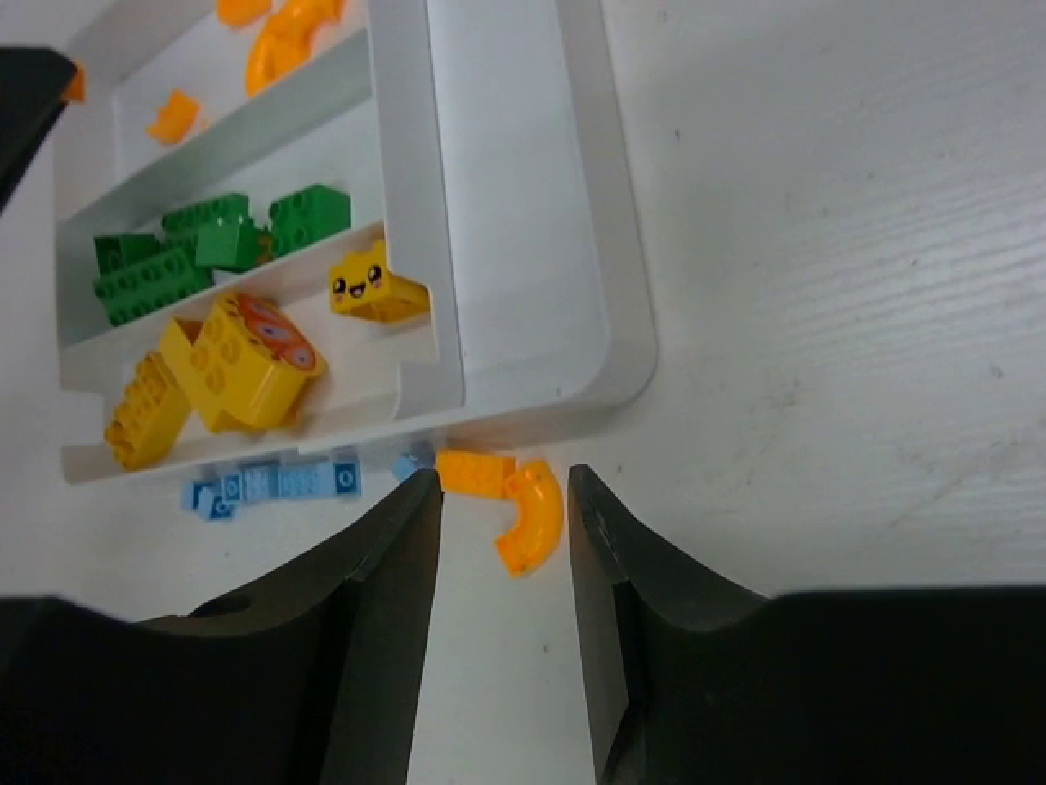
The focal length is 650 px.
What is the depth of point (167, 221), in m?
0.350
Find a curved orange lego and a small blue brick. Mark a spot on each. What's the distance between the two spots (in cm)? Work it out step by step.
Curved orange lego: pixel (528, 543), depth ≈ 23.6 cm
Small blue brick: pixel (216, 507), depth ≈ 32.4 cm
Offset in the image plane ≈ 15.7 cm
Depth offset = 32.4 - 23.6 = 8.8 cm
Distance = sqrt(offset in the image plane^2 + depth offset^2) = sqrt(15.7^2 + 8.8^2) = 18.0 cm
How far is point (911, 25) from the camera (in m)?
0.184
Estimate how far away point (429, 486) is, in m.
0.133
